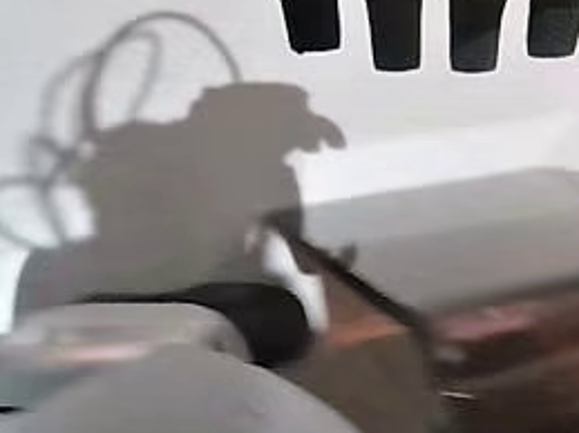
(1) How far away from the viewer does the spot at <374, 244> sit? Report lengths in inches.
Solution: roughly 24.8 inches
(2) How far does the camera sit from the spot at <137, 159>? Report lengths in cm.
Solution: roughly 60.0 centimetres
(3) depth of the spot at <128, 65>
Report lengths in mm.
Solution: roughly 595 millimetres
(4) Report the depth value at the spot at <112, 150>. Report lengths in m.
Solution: roughly 0.597 metres
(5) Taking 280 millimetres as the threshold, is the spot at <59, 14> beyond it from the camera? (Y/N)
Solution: Y
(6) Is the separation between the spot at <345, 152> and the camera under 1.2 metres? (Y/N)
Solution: Y
